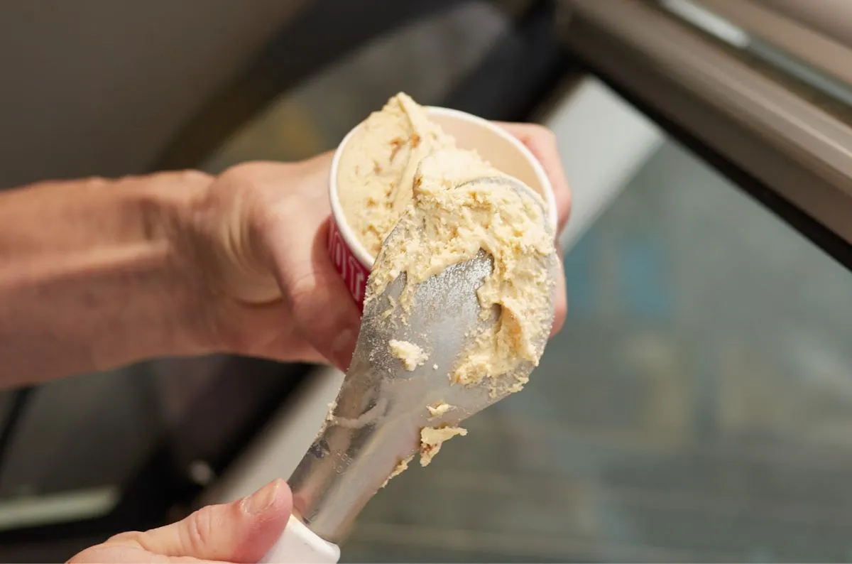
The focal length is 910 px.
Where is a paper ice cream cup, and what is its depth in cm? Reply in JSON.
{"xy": [466, 139], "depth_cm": 36.9}
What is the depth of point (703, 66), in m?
0.481
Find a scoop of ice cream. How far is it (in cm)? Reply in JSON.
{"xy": [459, 240], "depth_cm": 29.1}
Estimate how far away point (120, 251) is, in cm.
46.9
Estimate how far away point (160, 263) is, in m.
0.463
